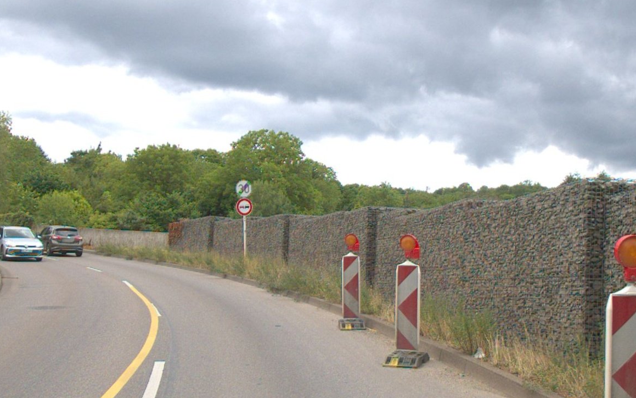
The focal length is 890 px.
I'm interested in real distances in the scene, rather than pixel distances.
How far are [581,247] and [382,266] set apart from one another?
9.43 meters

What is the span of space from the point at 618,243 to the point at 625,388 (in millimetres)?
4177

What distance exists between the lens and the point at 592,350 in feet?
31.7

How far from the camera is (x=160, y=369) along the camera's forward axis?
10.2 meters

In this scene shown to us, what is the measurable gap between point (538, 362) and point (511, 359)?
1.09 ft

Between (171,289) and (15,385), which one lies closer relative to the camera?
(15,385)

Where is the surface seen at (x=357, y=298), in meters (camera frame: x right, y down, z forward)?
(0.68, 1.62, 15.19)

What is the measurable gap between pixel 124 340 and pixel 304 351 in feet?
9.75

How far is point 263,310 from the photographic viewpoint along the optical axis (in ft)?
59.8

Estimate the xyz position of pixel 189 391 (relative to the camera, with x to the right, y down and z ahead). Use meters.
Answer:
(-1.30, 1.85, 8.84)

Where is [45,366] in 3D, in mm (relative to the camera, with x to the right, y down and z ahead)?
(-3245, 1900, 10387)

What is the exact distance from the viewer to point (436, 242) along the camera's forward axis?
1536 centimetres

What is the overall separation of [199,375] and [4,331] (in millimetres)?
5630

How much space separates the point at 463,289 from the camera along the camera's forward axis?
12.8m

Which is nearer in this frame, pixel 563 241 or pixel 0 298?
pixel 563 241

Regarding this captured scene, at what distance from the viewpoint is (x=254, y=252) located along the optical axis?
32661mm

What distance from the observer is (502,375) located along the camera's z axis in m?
9.32

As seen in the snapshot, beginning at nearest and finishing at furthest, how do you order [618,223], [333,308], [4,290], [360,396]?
[360,396]
[618,223]
[333,308]
[4,290]

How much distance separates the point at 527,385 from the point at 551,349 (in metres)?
1.57

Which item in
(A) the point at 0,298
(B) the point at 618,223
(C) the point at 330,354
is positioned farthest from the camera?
(A) the point at 0,298

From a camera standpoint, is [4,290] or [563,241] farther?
[4,290]

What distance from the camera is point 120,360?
10.9 metres

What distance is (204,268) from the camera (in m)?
34.0
